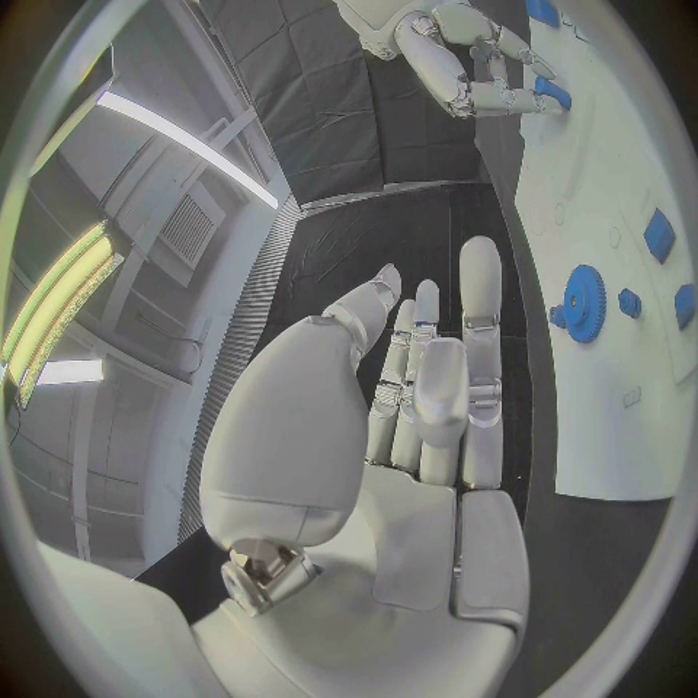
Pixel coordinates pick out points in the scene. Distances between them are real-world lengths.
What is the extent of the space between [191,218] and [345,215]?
1.584 m

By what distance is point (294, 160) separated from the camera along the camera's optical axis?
110.7 centimetres

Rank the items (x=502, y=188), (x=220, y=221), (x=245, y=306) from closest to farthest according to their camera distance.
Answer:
(x=502, y=188)
(x=245, y=306)
(x=220, y=221)

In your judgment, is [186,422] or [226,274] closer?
[186,422]

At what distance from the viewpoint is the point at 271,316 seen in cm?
117.5

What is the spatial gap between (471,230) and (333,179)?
96.2cm

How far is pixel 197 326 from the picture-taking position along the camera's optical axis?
148.0cm

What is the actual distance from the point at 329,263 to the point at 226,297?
102.8 centimetres

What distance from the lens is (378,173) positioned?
1120 millimetres

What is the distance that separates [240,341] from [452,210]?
4.979 ft

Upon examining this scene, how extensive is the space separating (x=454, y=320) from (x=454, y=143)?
37.98 inches

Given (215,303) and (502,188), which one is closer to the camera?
(502,188)

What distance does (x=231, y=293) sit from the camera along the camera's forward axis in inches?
58.31

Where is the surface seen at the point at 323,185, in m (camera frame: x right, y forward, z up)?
(-0.213, 1.251, 0.974)

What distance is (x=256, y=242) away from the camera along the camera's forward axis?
1.666 meters

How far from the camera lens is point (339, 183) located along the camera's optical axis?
1.228 meters

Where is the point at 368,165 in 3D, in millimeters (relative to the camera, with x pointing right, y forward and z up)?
(107, 1082, 981)

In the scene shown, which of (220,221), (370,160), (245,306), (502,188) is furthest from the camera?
(220,221)

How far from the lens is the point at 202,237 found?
61.03 inches

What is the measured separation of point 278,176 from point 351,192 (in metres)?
1.667

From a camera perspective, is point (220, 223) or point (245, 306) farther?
point (220, 223)

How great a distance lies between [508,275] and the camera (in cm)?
74.3

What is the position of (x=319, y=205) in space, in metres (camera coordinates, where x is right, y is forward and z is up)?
(-0.270, 1.426, 0.942)
